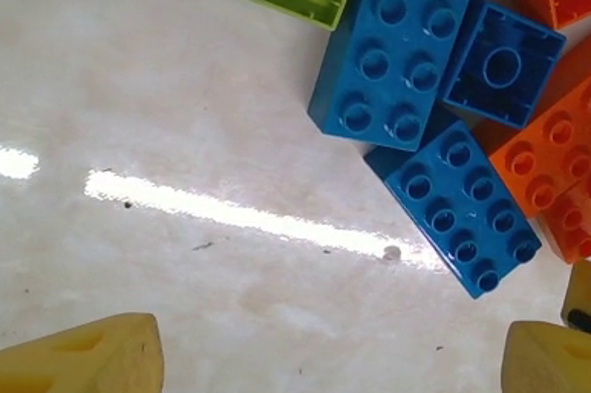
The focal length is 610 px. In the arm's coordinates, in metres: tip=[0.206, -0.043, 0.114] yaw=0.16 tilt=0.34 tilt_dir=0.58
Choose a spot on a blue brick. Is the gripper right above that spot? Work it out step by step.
Blue brick: pixel (389, 49)
Spot straight below the gripper: (232, 137)
Gap right in the picture ≈ 0.043 m
Gap up in the picture ≈ 0.028 m
Picture right, in the arm's axes = (cos(yaw), sin(yaw)) = (cos(0.16), sin(0.16)) = (0.987, 0.159)
Picture up, in the arm's axes = (-sin(yaw), cos(yaw)) = (-0.159, 0.987)
Move = gap right × picture right + gap up × picture up = 0.043 × (0.987, 0.159) + 0.028 × (-0.159, 0.987) = (0.038, 0.034) m
Goal = tip + move = (0.206, -0.043) + (0.038, 0.034) = (0.244, -0.009) m
Distance to move = √(0.038² + 0.034²) = 0.051 m
Lined up (within 0.02 m)? 0.051 ≥ 0.02, so no
